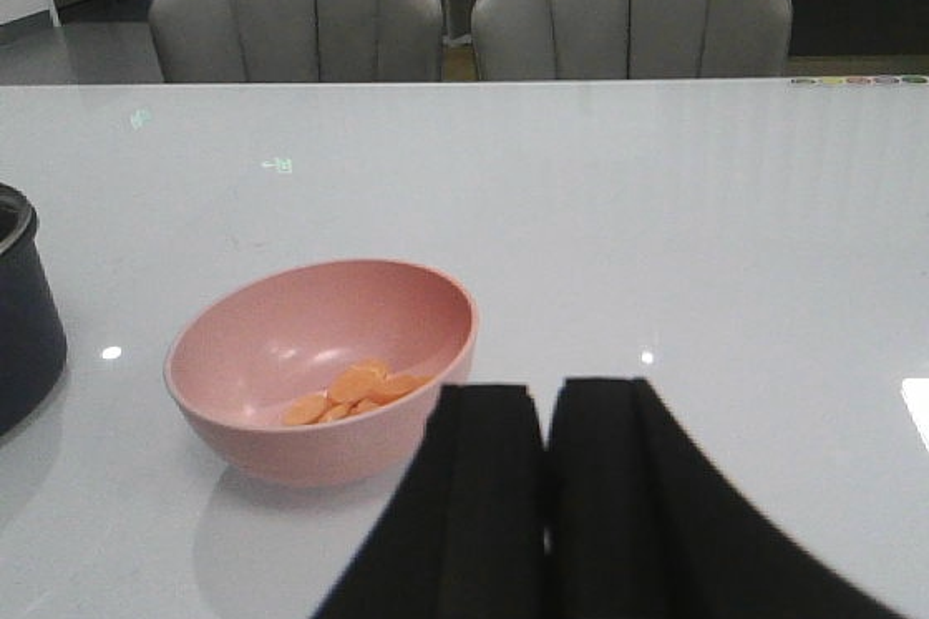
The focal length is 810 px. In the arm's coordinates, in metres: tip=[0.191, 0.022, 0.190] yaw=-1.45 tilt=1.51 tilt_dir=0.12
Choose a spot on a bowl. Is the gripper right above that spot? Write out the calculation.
Bowl: pixel (271, 346)
Spot straight below the gripper: below the picture
Offset right in the picture ≈ -0.144 m
Offset up in the picture ≈ 0.254 m
Picture right, in the arm's axes = (cos(yaw), sin(yaw)) = (cos(-1.45), sin(-1.45)) = (0.121, -0.993)
Picture up, in the arm's axes = (-sin(yaw), cos(yaw)) = (0.993, 0.121)
Move = offset right × picture right + offset up × picture up = -0.144 × (0.121, -0.993) + 0.254 × (0.993, 0.121) = (0.235, 0.174) m
Goal = tip + move = (0.191, 0.022) + (0.235, 0.174) = (0.426, 0.196) m
Length of the move = √(0.235² + 0.174²) = 0.292 m
Lined up (within 0.02 m)? 0.292 ≥ 0.02, so no
